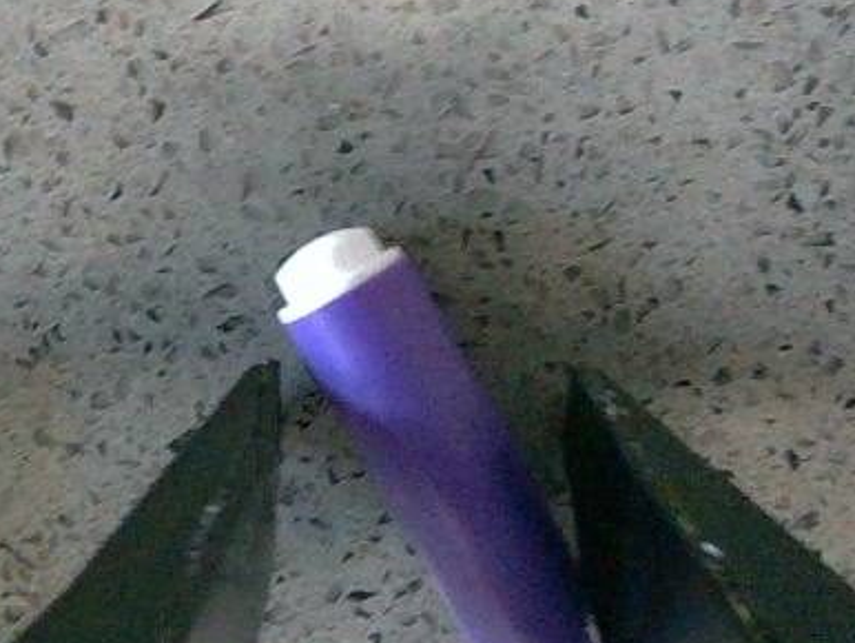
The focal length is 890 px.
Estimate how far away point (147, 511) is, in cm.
7.4
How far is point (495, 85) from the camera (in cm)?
10.4
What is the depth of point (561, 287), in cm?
10.3
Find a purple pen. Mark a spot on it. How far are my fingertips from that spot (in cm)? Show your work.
Where the fingertips would meet: pixel (409, 401), depth ~ 10.2 cm
Purple pen: pixel (364, 322), depth ~ 9.2 cm
Ahead = object depth - fingertip depth = 9.2 - 10.2 = -1.0 cm
Right of the fingertips ~ -0.6 cm
Down from the fingertips ~ -1.0 cm
Distance = sqrt(ahead**2 + right**2 + down**2) = sqrt((-1.0)**2 + (-0.6)**2 + (-1.0)**2) = 1.5 cm
